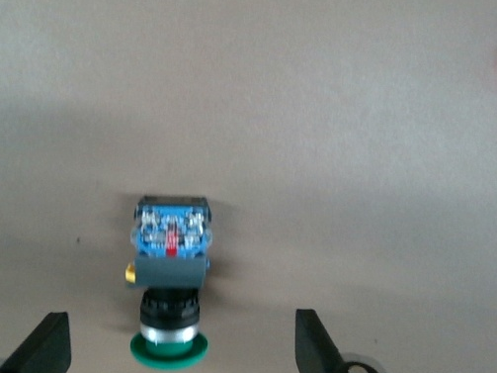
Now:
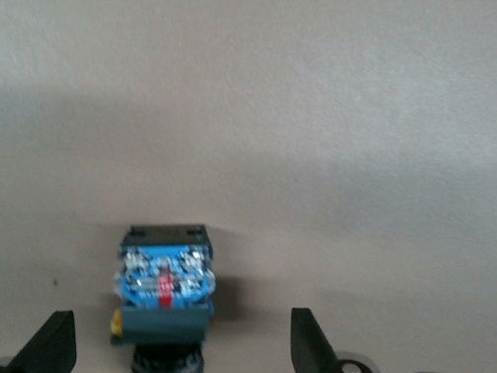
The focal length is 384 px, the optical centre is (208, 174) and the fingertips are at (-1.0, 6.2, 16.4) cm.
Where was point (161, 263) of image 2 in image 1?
[170, 220]
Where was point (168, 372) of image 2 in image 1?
[171, 311]
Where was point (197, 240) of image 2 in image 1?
[199, 204]
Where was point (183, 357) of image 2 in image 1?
[184, 301]
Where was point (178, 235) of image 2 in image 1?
[184, 201]
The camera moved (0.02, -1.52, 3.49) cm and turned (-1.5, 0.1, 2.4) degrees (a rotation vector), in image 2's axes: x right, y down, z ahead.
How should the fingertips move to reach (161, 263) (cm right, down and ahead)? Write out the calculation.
In image 1: (170, 220)
Lens distortion: small
Without the rotation = (170, 220) rotated by (1.5, -0.1, -2.4) degrees = (171, 211)
Parallax in y = 211 - 263 = -52 px
Pixels from centre = 211 - 174 = 37 px
Depth = (focal length × move down - pixels from centre × move ahead) / parallax = (384 × (-1.52) - 37 × 3.49) / (-52) = (-583.68 - 129.13) / (-52) = -712.81 / (-52) = 13.7 cm
Right of the camera = (x - centre x) × depth / focal length = (161 - 208) × 13.7 / 384 = -1.7 cm
Down from the camera = (y - centre y) × depth / focal length = (263 - 174) × 13.7 / 384 = 3.2 cm
From the fingertips = (right, down, depth) - fingertips = (-1.7, 3.2, 13.7) - (-1.0, 6.2, 16.4) = (-0.7, -3.0, -2.7) cm
Would closing now pinch that exact spot? no
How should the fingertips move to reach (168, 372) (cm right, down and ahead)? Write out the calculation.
In image 1: (171, 311)
Lens distortion: small
Without the rotation = (171, 311) rotated by (1.5, -0.1, -2.4) degrees = (176, 301)
Parallax in y = 301 - 372 = -71 px
Pixels from centre = 301 - 174 = 127 px
Depth = (focal length × move down - pixels from centre × move ahead) / parallax = (384 × (-1.52) - 127 × 3.49) / (-71) = (-583.68 - 443.23) / (-71) = -1026.91 / (-71) = 14.5 cm
Right of the camera = (x - centre x) × depth / focal length = (168 - 208) × 14.5 / 384 = -1.5 cm
Down from the camera = (y - centre y) × depth / focal length = (372 - 174) × 14.5 / 384 = 7.5 cm
From the fingertips = (right, down, depth) - fingertips = (-1.5, 7.5, 14.5) - (-1.0, 6.2, 16.4) = (-0.5, 1.3, -1.9) cm
Would closing now pinch that exact spot? maybe
